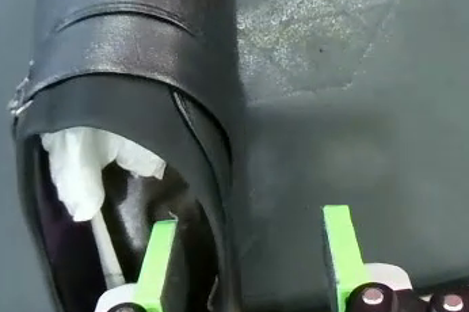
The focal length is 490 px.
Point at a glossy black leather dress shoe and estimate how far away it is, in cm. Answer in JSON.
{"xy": [133, 48], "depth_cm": 14.3}
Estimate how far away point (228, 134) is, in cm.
15.5
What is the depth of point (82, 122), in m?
0.13
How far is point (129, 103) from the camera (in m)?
0.14
